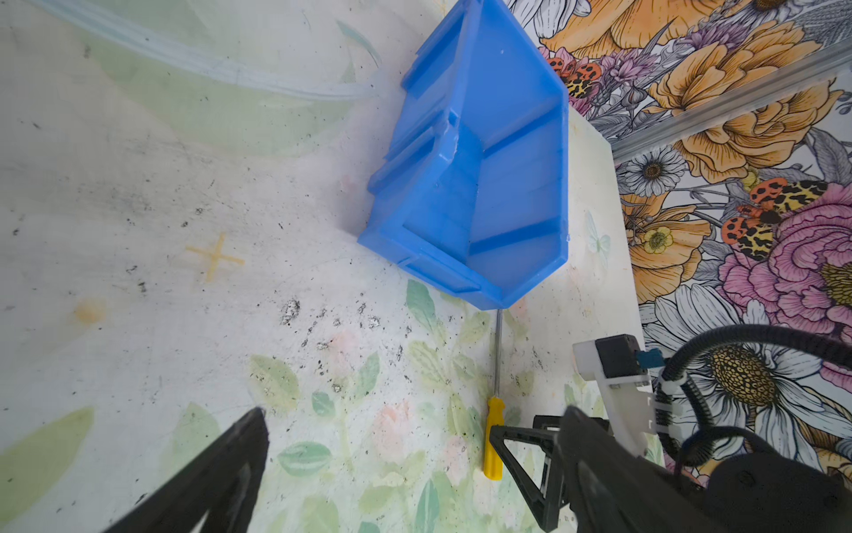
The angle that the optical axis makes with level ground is 49°.
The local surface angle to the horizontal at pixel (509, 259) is 89°.
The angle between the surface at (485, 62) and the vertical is 4°.
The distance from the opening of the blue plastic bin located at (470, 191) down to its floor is 11.1 centimeters.
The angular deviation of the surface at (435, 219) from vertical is 90°.
